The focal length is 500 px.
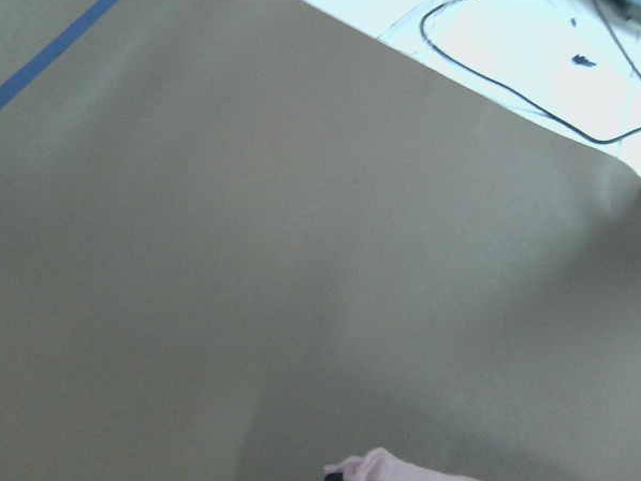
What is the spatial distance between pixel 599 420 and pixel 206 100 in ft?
0.896

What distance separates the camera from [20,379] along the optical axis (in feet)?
0.674

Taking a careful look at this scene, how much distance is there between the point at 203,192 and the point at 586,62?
1.606 feet

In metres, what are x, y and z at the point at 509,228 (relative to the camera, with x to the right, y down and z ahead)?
(0.112, -0.007, 0.297)

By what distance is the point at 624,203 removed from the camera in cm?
32.6

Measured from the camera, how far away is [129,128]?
0.880ft

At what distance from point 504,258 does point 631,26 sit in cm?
49.5

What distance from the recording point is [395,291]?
0.262 metres

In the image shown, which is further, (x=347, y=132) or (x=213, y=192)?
(x=347, y=132)

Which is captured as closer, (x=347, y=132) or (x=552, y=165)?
(x=347, y=132)

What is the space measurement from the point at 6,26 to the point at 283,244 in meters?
0.201

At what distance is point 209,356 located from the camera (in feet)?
0.744

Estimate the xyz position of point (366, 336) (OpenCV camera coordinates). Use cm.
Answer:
(2.3, 4.8, 24.8)

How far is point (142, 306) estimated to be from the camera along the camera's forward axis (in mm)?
230

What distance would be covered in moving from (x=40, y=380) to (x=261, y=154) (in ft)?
0.506

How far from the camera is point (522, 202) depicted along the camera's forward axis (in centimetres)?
30.8

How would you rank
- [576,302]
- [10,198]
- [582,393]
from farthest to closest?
[576,302] → [582,393] → [10,198]

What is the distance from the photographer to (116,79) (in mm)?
279

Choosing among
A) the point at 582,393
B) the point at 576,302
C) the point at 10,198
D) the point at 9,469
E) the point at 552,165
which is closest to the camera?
the point at 9,469

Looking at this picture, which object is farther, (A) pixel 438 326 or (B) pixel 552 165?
(B) pixel 552 165

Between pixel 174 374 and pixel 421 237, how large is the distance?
14.8 cm

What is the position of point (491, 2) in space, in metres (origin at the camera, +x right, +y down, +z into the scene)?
(0.191, -0.267, 0.558)

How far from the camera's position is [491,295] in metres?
0.274
